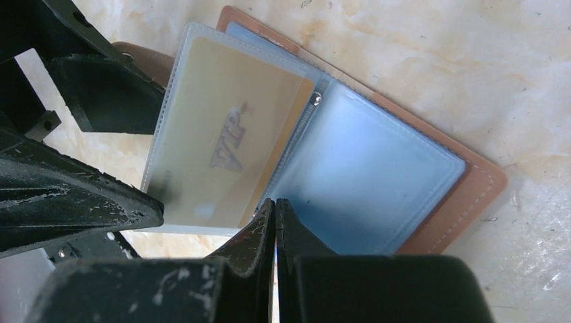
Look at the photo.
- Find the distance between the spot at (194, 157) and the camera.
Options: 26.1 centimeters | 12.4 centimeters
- 12.4 centimeters
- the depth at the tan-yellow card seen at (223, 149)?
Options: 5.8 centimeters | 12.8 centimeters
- 12.8 centimeters
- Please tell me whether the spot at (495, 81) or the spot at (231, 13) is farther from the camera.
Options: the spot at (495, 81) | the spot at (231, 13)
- the spot at (231, 13)
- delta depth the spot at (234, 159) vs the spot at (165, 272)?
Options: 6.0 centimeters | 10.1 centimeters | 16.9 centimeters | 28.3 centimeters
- 10.1 centimeters
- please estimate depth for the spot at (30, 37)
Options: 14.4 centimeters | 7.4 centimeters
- 14.4 centimeters
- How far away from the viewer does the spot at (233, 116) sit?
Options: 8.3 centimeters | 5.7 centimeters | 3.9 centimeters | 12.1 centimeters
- 12.1 centimeters
